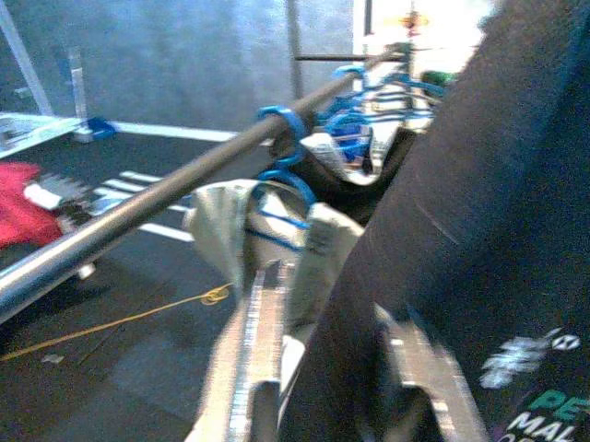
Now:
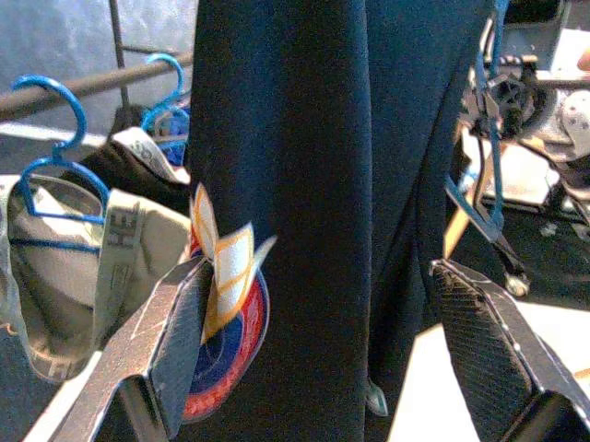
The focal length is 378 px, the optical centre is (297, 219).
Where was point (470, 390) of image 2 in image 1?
on the gripper
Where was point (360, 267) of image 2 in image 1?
moved
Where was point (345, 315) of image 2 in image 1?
moved
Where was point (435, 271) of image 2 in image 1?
on the gripper
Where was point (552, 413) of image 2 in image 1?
on the gripper
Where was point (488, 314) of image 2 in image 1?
on the gripper
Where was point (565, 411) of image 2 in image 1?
on the gripper
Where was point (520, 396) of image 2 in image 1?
on the gripper
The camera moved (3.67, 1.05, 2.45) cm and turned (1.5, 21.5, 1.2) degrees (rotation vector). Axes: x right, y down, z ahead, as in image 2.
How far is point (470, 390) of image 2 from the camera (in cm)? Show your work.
Same point in image 1: it moves with the camera, so can't triangulate
Depth ≈ 8.5 cm
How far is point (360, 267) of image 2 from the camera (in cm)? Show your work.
Same point in image 1: it moved, so can't triangulate
Depth ≈ 10.5 cm
